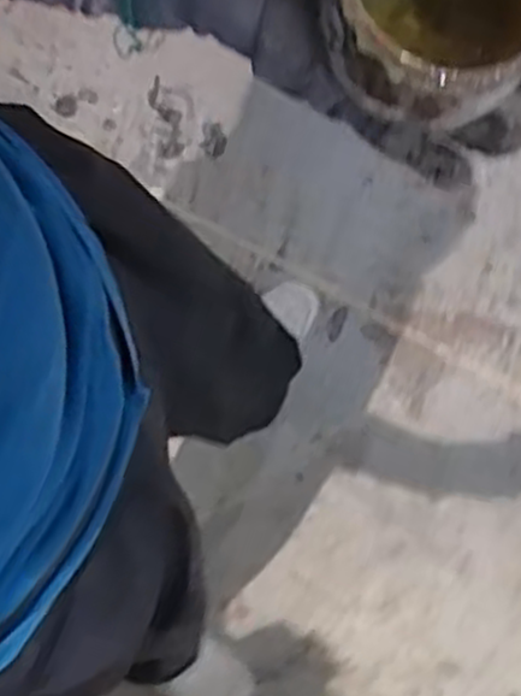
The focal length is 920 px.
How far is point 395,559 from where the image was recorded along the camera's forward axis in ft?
4.14

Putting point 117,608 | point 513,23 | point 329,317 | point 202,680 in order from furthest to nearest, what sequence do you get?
point 329,317 > point 202,680 > point 117,608 > point 513,23

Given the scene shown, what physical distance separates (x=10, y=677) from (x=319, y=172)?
1072 mm

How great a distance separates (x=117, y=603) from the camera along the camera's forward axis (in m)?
0.54

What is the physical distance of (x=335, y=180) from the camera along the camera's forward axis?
1.42 metres

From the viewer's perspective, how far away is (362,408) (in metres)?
1.31

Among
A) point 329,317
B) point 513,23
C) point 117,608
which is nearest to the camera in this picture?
point 513,23

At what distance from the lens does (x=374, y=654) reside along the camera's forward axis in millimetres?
1248

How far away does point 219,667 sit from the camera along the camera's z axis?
1207mm

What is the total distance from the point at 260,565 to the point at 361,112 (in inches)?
40.19

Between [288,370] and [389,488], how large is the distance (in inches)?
8.93

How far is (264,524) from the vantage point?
1.29m

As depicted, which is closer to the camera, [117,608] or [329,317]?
[117,608]

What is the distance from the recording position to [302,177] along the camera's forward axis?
4.749 feet

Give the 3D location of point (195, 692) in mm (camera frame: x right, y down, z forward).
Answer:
(-82, 448, 1206)

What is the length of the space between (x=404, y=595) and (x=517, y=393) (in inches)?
12.74

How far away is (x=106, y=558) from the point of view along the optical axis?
498 millimetres

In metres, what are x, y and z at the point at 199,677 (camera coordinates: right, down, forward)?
(-0.077, 0.427, 1.204)

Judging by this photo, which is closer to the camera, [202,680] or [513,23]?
[513,23]

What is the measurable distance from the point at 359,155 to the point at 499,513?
1.849ft

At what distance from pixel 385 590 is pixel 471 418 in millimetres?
268

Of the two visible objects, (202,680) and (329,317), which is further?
(329,317)

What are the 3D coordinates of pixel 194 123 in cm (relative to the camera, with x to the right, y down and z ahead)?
(-10.1, -35.5, 148.6)
